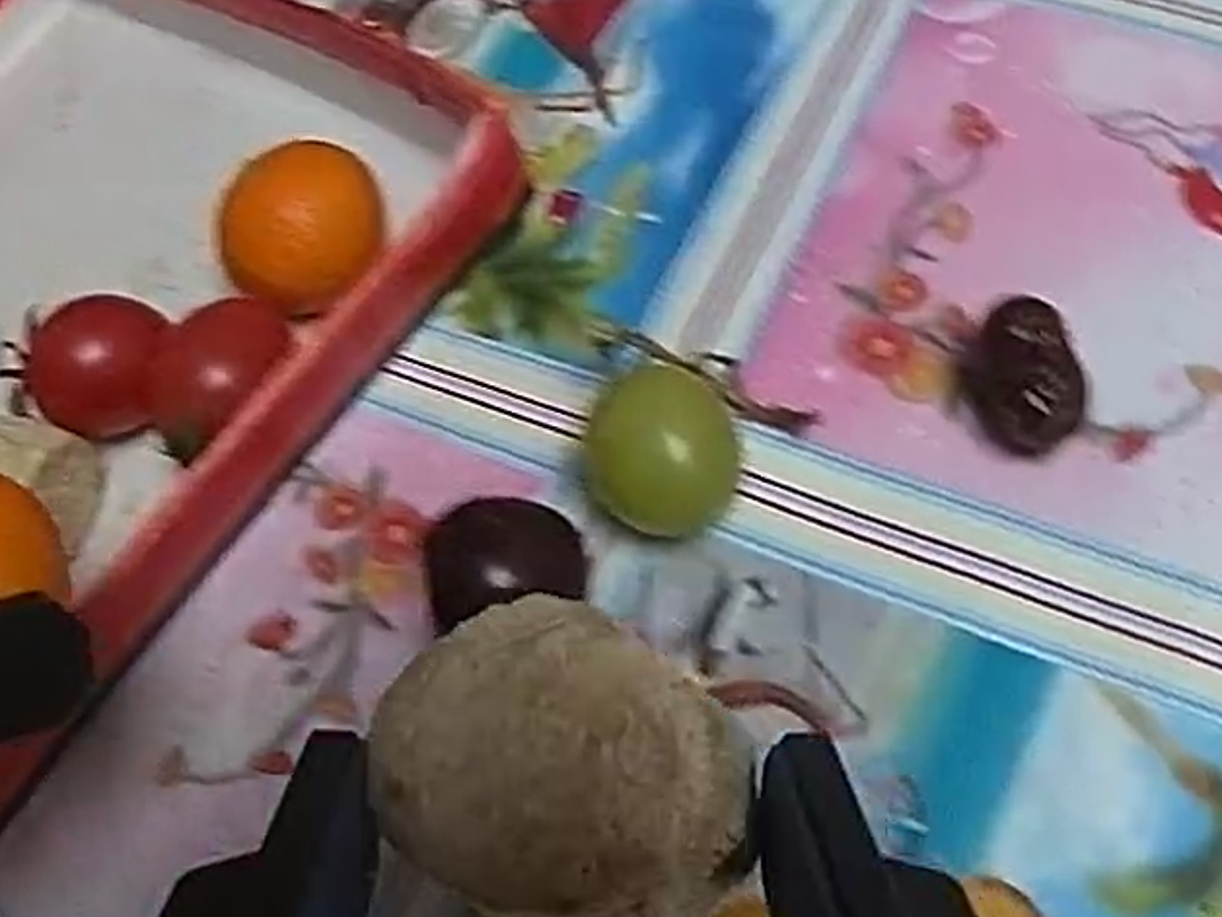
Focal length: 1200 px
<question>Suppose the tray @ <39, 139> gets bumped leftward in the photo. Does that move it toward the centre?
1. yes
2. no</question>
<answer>2.</answer>
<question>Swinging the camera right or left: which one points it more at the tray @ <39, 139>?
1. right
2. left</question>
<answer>2.</answer>
